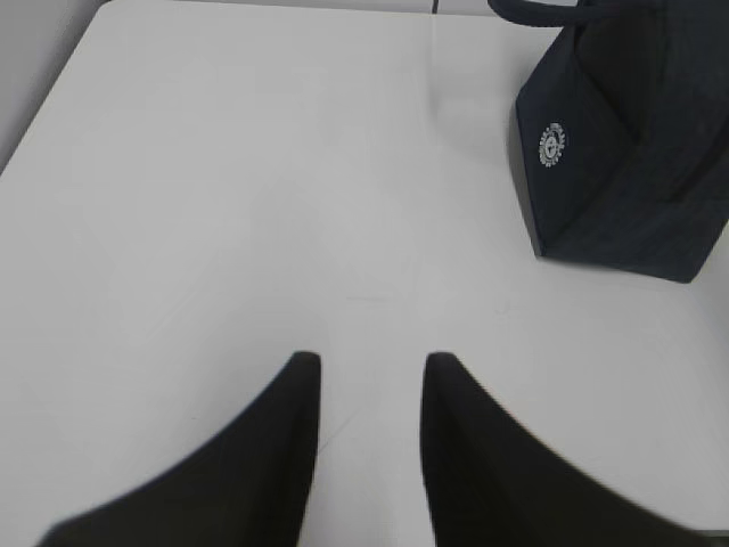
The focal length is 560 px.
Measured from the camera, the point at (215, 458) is 75 millimetres away.
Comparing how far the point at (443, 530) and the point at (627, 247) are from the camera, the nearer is the point at (443, 530).
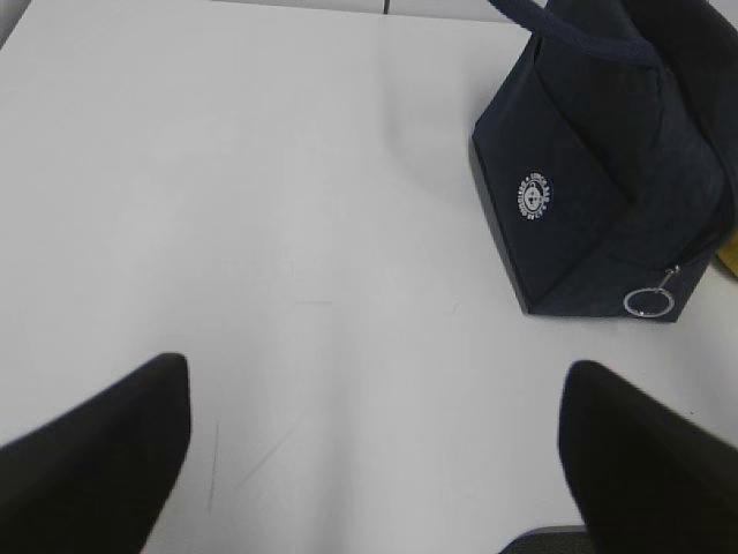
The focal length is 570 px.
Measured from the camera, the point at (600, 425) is 103 millimetres away.
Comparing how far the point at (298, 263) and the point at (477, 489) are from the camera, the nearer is the point at (477, 489).
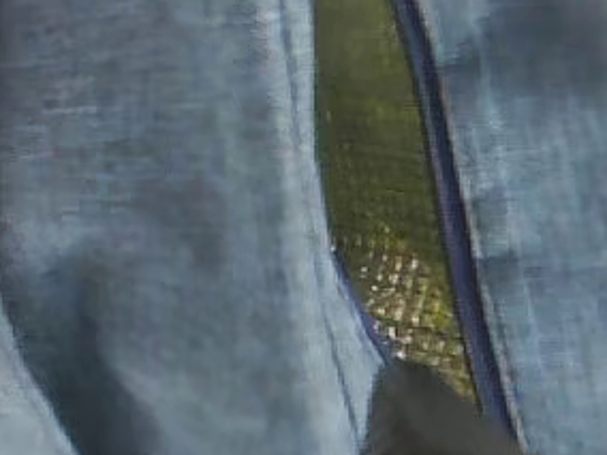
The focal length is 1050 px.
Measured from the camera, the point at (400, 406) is 109 millimetres away.
